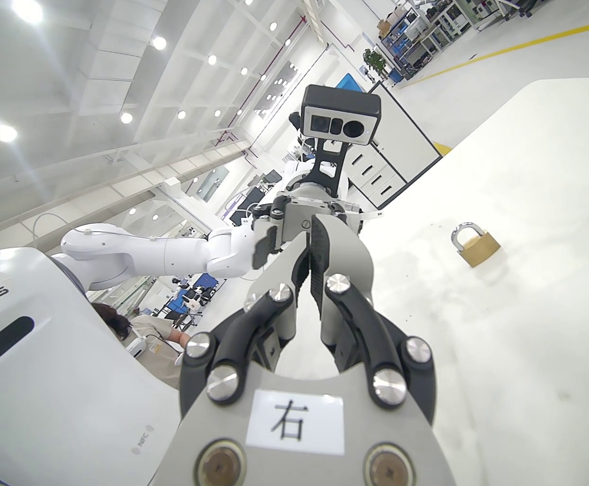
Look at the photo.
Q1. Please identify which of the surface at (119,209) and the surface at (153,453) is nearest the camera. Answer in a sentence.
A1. The surface at (153,453) is the nearer one.

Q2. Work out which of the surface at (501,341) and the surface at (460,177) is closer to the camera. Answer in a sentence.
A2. The surface at (501,341) is closest.

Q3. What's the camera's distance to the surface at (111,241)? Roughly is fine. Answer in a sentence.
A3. It's about 18 inches away.

